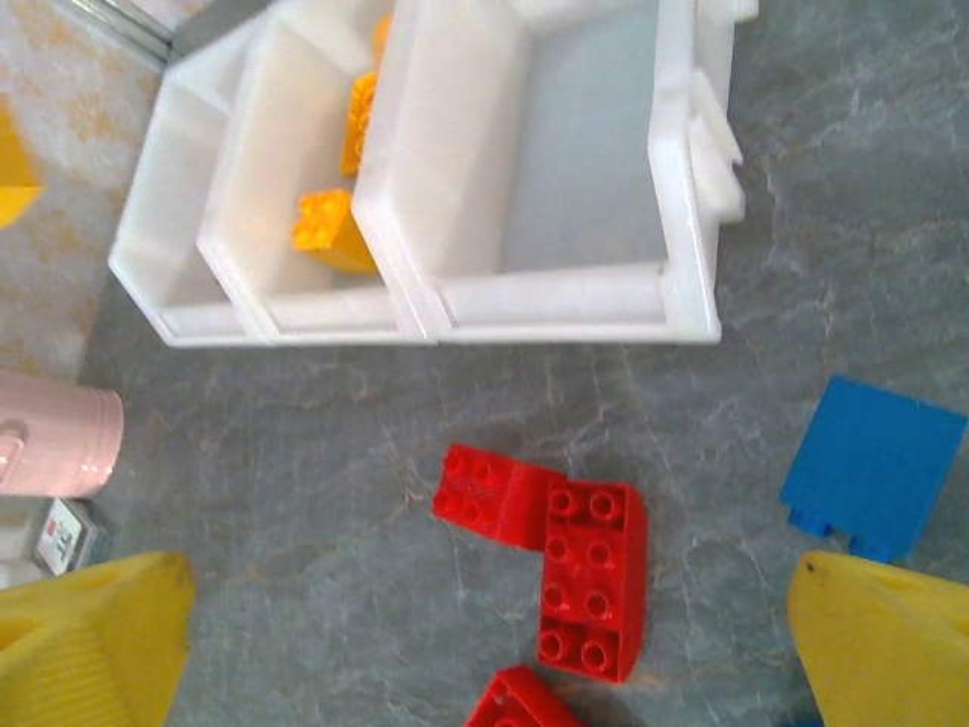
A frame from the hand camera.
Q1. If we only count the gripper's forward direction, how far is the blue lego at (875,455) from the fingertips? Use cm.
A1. 5.8

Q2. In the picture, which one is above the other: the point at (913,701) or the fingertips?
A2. the fingertips

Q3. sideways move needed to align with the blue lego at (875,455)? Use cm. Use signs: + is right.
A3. 10.0

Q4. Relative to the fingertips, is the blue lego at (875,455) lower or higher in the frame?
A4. higher

